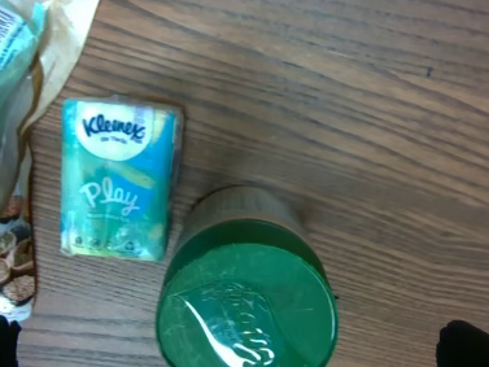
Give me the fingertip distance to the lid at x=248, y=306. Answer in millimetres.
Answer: 52
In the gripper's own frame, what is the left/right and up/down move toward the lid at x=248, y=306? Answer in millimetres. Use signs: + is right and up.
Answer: [4, -28]
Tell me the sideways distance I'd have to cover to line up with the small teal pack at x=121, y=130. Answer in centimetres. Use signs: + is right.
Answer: -5.4
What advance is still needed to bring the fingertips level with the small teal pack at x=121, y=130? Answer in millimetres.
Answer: 113
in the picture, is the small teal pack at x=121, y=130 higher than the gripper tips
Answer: yes
